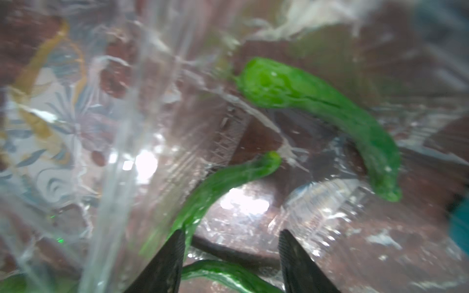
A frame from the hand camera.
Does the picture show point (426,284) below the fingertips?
yes

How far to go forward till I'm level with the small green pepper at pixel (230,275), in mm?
7 mm

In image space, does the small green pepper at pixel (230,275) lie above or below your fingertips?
below

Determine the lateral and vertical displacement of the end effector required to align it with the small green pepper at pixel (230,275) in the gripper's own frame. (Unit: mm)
1 mm to the left, 50 mm down

